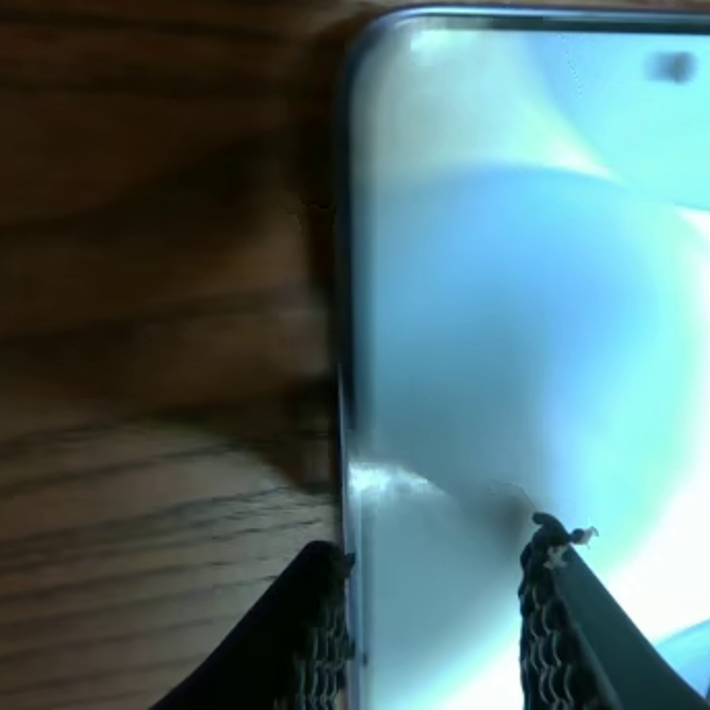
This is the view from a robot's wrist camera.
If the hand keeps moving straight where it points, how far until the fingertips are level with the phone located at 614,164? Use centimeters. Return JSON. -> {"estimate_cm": 1.5}
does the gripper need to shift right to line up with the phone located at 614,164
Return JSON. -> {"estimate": true}
